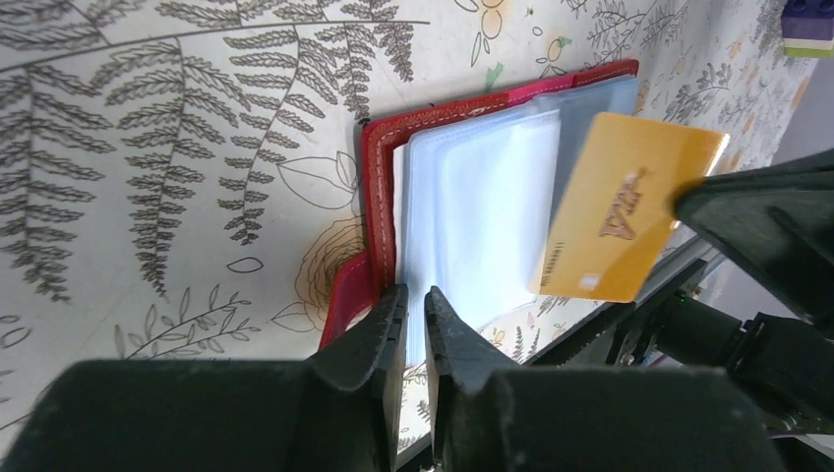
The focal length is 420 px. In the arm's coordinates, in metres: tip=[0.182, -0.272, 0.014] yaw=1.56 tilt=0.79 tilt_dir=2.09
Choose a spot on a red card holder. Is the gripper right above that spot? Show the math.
Red card holder: at (366, 274)
Spot straight below the gripper: (412, 293)
Gap right in the image ≈ -0.016 m
Gap up in the image ≈ 0.013 m
Image right, in the arm's axes = (cos(yaw), sin(yaw)) = (cos(1.56), sin(1.56)) = (0.011, 1.000)
Image up, in the arm's axes = (-sin(yaw), cos(yaw)) = (-1.000, 0.011)
Move = gap right * image right + gap up * image up = -0.016 * (0.011, 1.000) + 0.013 * (-1.000, 0.011) = (-0.013, -0.016) m
Goal = tip + move = (0.182, -0.272) + (-0.013, -0.016) = (0.169, -0.288) m
Distance to move = sqrt((-0.013)^2 + (-0.016)^2) = 0.021 m
Lined up (within 0.02 m)? 0.021 >= 0.02, so no
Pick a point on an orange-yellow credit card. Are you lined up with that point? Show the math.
Orange-yellow credit card: at (647, 156)
Spot straight below the gripper: (412, 293)
Gap right in the image ≈ 0.089 m
Gap up in the image ≈ 0.040 m
Image right, in the arm's axes = (cos(yaw), sin(yaw)) = (cos(1.56), sin(1.56)) = (0.011, 1.000)
Image up, in the arm's axes = (-sin(yaw), cos(yaw)) = (-1.000, 0.011)
Move = gap right * image right + gap up * image up = 0.089 * (0.011, 1.000) + 0.040 * (-1.000, 0.011) = (-0.039, 0.089) m
Goal = tip + move = (0.182, -0.272) + (-0.039, 0.089) = (0.143, -0.183) m
Distance to move = sqrt((-0.039)^2 + 0.089^2) = 0.097 m
Lined up (within 0.02 m)? 0.097 >= 0.02, so no
